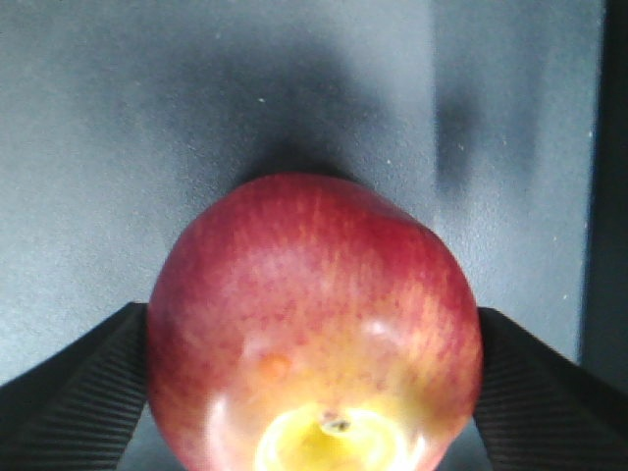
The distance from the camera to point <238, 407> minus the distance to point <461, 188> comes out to -2 inches.
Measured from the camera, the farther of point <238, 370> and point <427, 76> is point <427, 76>.
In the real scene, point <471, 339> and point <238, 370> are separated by 2 inches, point to point.
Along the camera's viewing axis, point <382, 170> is 6 inches out.
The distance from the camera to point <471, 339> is 4 inches.
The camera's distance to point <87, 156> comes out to 6 inches.
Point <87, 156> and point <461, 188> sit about 4 inches from each other.
